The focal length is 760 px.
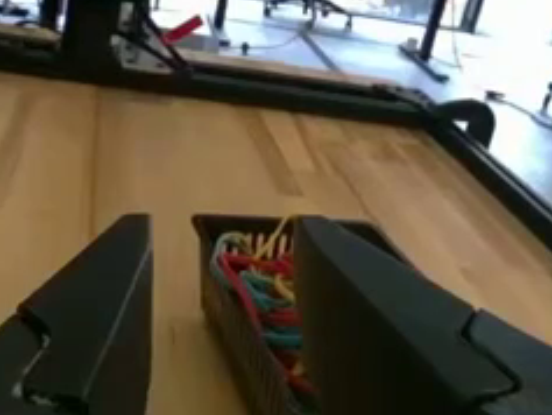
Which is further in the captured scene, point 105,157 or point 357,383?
point 105,157

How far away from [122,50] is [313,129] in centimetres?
21.2

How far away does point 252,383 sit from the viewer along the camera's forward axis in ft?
1.16

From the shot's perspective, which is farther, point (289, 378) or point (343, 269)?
point (289, 378)

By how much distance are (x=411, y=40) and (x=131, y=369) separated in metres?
4.79

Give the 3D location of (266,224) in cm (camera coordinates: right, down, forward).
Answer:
(-0.6, 0.9, 42.0)

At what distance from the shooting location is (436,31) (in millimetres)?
4589

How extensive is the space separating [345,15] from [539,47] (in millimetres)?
1227

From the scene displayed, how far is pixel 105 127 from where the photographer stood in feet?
2.09

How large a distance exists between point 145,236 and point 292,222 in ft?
1.08

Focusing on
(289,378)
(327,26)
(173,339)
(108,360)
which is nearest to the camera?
(108,360)

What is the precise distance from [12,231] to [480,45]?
15.413 ft

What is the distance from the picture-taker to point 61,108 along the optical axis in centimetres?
65.5

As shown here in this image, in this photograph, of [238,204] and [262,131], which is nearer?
[238,204]

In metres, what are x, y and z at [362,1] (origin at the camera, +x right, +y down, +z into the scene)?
(0.513, -1.247, 4.616)

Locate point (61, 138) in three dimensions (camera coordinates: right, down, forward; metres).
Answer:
(-0.172, -0.055, 0.595)

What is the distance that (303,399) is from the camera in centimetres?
32.2

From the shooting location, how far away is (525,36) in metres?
4.83

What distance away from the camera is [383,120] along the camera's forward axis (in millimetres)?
818

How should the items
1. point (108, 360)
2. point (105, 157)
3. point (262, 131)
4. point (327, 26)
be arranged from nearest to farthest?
point (108, 360) < point (105, 157) < point (262, 131) < point (327, 26)

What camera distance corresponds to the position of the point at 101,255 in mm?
88

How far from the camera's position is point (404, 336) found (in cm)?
7.7

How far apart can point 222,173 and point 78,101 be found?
17.4 centimetres
